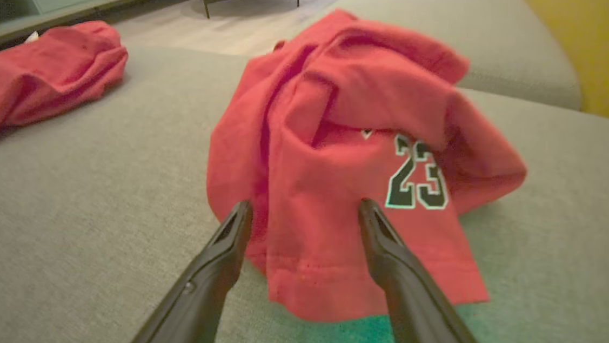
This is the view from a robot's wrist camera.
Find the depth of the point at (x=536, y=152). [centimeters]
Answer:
Approximately 20.8 centimeters.
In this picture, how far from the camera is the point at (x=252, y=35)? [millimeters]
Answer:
It's about 1521 millimeters away.
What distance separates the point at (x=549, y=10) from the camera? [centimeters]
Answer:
Somewhere near 62.8 centimeters.
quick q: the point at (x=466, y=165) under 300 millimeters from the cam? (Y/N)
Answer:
Y
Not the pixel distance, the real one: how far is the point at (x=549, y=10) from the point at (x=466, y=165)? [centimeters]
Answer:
Estimated: 80.7 centimeters.
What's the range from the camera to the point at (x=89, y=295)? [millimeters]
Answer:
The depth is 131 millimeters.
